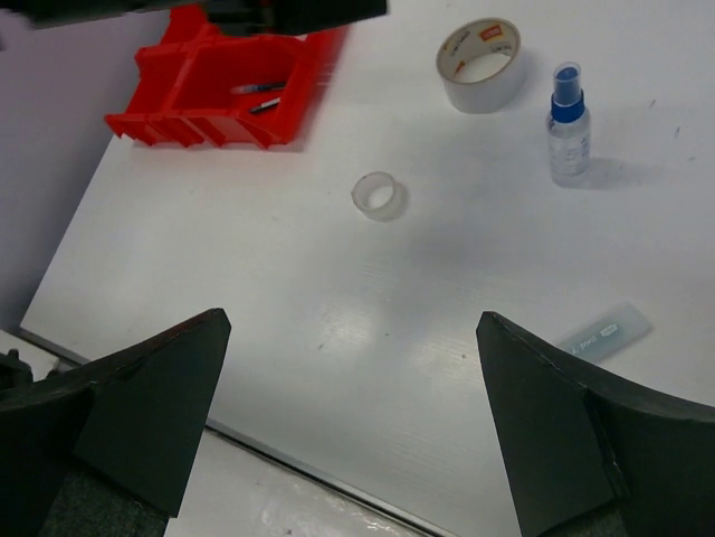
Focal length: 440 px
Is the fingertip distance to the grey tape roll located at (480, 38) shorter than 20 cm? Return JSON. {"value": false}
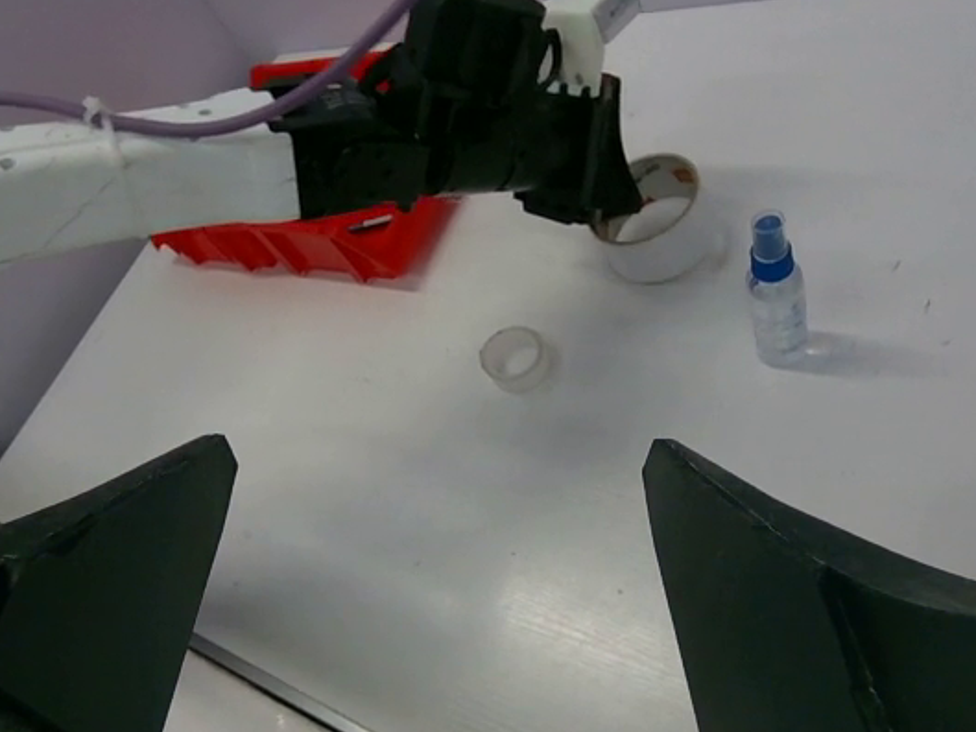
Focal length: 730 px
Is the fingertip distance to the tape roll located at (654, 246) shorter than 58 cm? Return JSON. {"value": true}
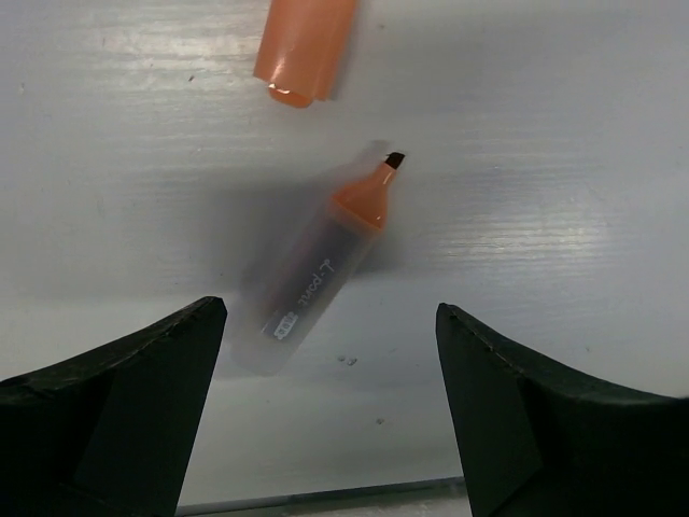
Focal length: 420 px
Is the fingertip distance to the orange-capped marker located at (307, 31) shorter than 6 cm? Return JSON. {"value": false}
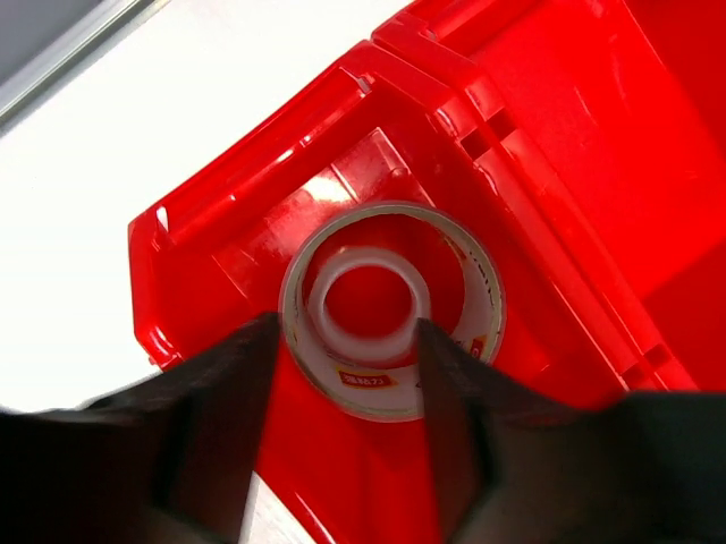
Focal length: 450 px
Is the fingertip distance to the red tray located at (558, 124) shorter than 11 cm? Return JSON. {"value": false}
